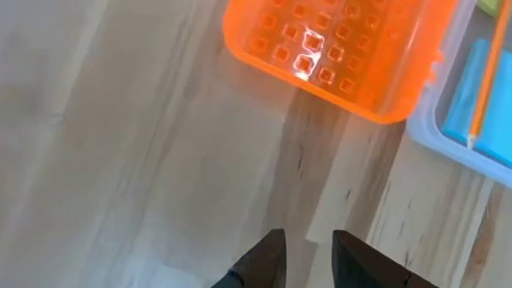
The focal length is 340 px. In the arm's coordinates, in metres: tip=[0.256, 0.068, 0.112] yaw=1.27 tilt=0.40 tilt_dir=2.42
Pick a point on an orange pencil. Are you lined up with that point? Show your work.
Orange pencil: pixel (489, 70)
Going straight down, the gripper lands at: (267, 218)
Offset right in the picture ≈ 0.162 m
Offset up in the picture ≈ 0.108 m
Picture right, in the arm's axes = (cos(yaw), sin(yaw)) = (cos(1.27), sin(1.27)) = (0.296, 0.955)
Picture up, in the arm's axes = (-sin(yaw), cos(yaw)) = (-0.955, 0.296)
Move = offset right · picture right + offset up · picture up = 0.162 · (0.296, 0.955) + 0.108 · (-0.955, 0.296) = (-0.055, 0.187) m
Target = tip + move = (0.256, 0.068) + (-0.055, 0.187) = (0.201, 0.255) m
Distance to move = √((-0.055)² + 0.187²) = 0.195 m
Lined up (within 0.02 m)? 0.195 ≥ 0.02, so no
